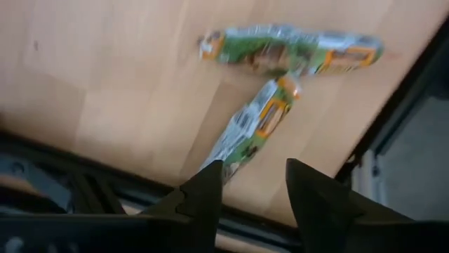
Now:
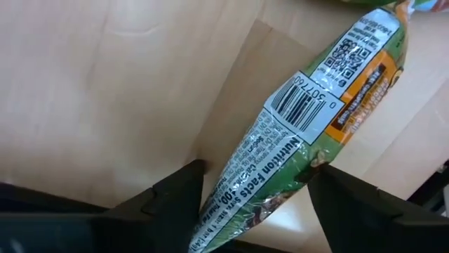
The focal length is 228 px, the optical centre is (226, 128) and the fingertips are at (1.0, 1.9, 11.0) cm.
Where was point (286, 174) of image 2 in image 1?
[237, 152]
